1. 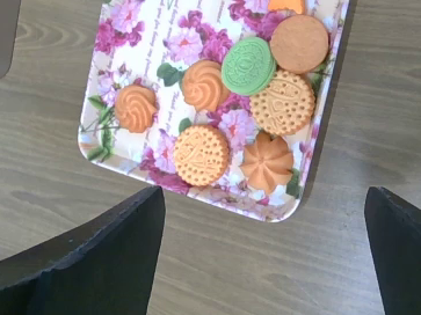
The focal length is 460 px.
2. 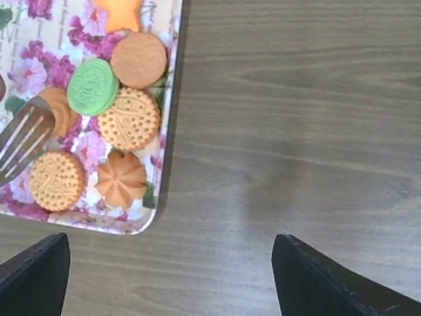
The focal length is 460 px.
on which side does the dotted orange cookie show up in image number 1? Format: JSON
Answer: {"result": "right"}
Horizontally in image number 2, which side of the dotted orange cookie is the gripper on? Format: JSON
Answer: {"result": "right"}
